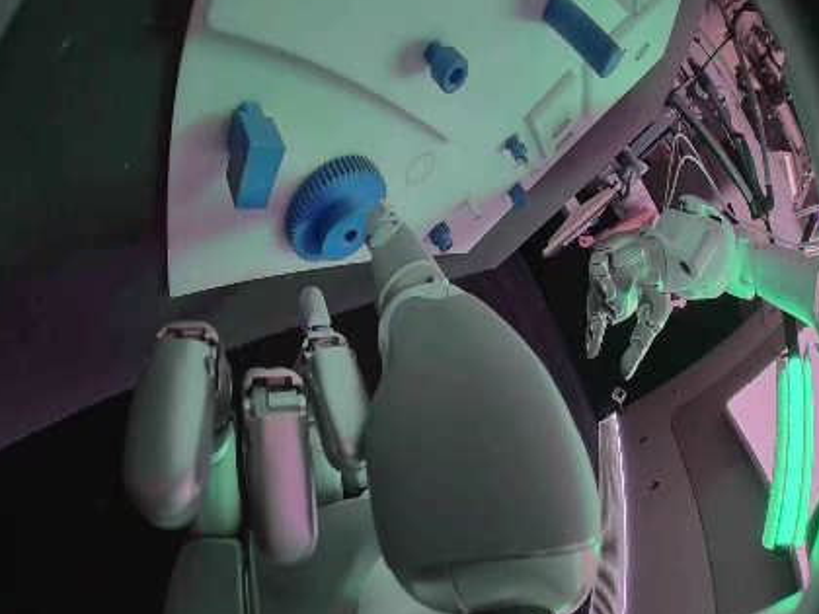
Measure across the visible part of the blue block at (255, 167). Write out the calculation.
Physical span: about 3.2 cm
Opposite edges: (255, 102), (255, 209)
Span in the image = 209 - 102 = 107 px
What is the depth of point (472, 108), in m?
0.121
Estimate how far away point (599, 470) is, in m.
1.777
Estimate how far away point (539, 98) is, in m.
0.146
